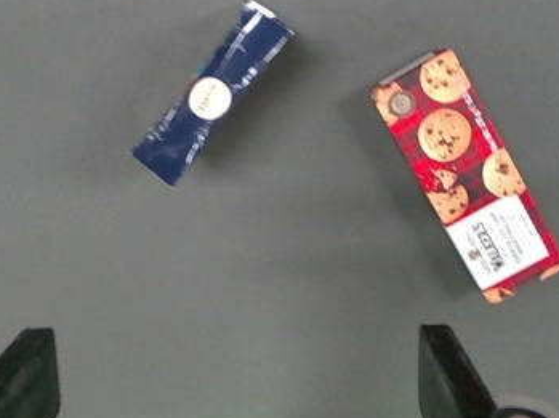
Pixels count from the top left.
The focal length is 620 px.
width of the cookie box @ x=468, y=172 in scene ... 79 millimetres
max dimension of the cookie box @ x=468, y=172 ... 213 millimetres
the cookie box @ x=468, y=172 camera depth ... 521 millimetres
